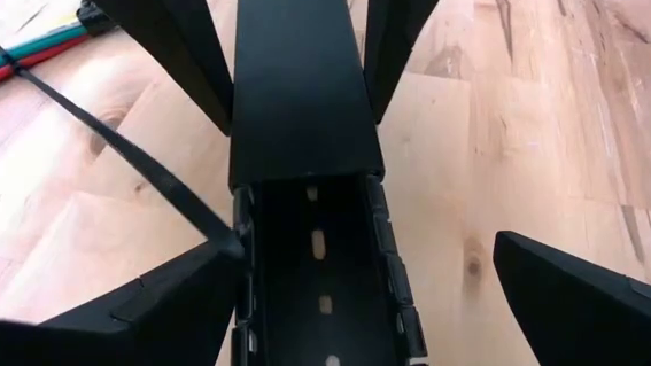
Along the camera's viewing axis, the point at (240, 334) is 3.8 in out.
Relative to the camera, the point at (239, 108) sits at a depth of 5.2 in.
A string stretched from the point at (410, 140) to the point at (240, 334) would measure 5.0 in.
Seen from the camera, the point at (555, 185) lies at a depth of 6.7 in.
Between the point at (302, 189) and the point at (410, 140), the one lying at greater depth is the point at (410, 140).
